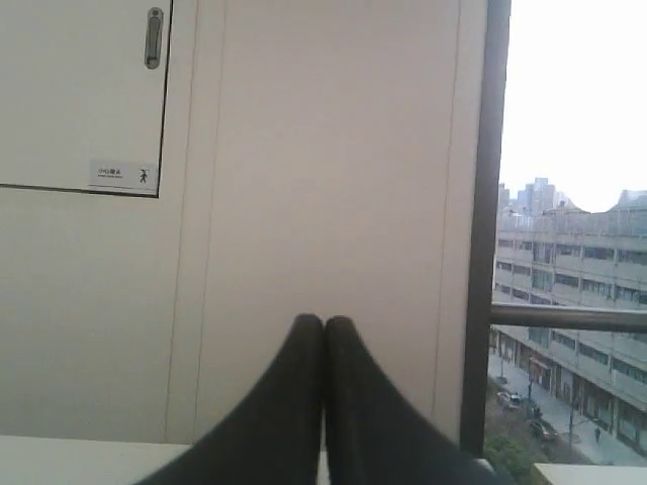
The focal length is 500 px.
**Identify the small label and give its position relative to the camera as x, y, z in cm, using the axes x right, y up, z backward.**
(-32.3, 7.1, -77.7)

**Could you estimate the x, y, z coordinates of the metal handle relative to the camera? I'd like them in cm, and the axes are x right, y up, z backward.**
(-25.7, 32.0, -77.7)

